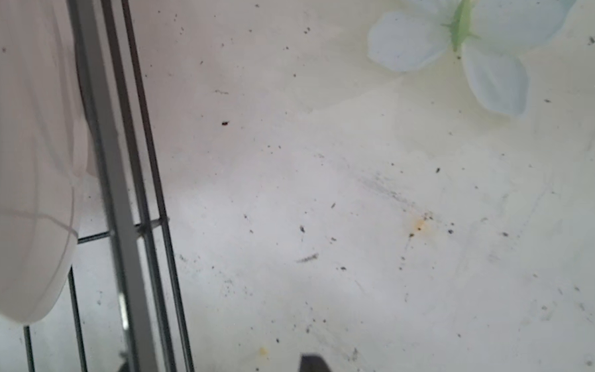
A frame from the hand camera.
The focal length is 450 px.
How far into the scene is the surface at (524, 303), counting from the camera (centimetres)? Just the number.
25.7
What's the distance from my viewpoint to the surface at (562, 322) (centimetres)? Just the number.
25.9
Find the depth of the surface at (4, 360). In centimetres, please. Just the number.
22.7
Could you estimate how far the surface at (415, 137) is from the camera (centimetres)? Just the number.
25.2
Tell me how far it is between the surface at (397, 252) and the surface at (316, 111). In centimetres, please. Just the number.
8.0
What's the camera's distance to the surface at (316, 111) (centimetres)? Just the number.
24.5
What distance separates the surface at (397, 252) from the camera (centimetres)? Just the number.
25.0
